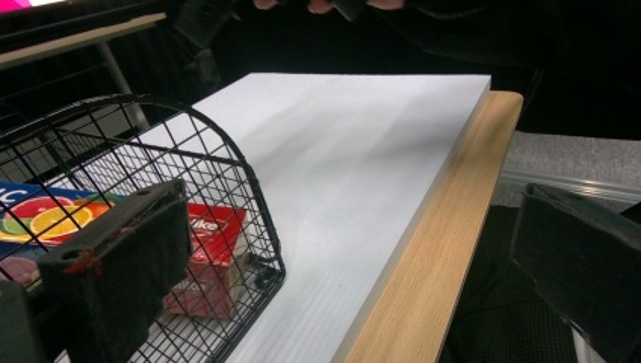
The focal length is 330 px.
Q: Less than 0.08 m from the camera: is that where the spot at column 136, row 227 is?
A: Yes
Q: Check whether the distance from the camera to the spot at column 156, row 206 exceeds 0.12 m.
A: No
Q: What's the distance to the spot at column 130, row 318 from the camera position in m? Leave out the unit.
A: 0.063
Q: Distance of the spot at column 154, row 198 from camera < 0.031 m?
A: No
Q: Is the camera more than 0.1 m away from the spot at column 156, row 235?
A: No
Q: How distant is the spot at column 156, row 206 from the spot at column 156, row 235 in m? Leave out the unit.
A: 0.007
